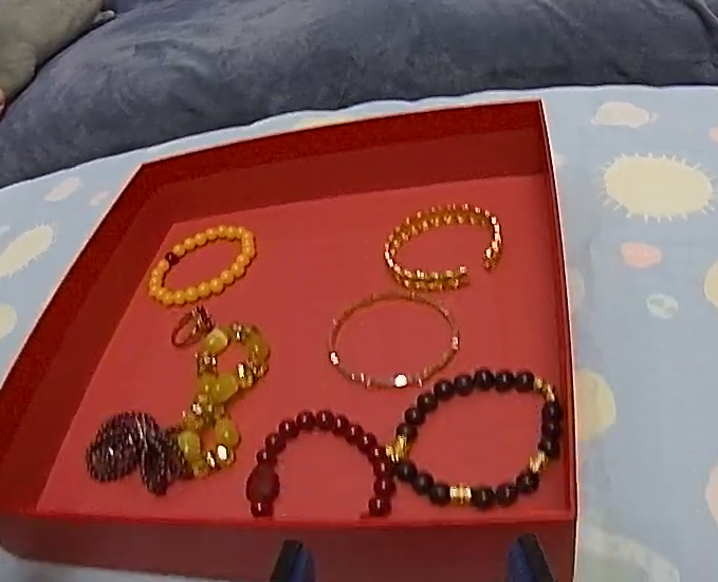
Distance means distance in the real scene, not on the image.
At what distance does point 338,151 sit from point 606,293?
6.71 inches

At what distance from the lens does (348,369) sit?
28.4cm

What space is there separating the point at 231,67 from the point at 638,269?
76.5 centimetres

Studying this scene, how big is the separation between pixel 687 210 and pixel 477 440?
17.5cm

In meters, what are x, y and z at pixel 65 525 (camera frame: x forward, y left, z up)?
(0.207, 0.107, -0.079)

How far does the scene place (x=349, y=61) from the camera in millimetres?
858

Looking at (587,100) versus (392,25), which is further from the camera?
(392,25)

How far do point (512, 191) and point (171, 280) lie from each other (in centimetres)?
19.8

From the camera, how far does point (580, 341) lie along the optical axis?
0.261 meters

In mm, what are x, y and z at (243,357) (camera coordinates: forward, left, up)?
(308, 55, -31)

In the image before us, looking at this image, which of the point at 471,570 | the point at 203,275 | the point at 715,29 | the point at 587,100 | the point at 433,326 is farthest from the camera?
the point at 715,29

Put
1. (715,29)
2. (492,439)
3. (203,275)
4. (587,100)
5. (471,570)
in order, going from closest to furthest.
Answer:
(471,570)
(492,439)
(203,275)
(587,100)
(715,29)

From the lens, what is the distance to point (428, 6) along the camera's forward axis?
0.827m

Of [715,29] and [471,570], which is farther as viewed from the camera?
[715,29]

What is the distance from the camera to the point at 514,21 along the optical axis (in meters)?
0.789

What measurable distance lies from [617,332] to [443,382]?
77mm

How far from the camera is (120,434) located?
10.97 inches

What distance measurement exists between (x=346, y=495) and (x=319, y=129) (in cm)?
21.1

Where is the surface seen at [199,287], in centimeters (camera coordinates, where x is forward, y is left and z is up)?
(34.9, 8.6, 0.3)

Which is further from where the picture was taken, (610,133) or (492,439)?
(610,133)

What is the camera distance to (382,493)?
227 millimetres

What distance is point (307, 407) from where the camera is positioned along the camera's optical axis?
0.273 m

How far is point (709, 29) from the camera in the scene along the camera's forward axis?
72.3 centimetres
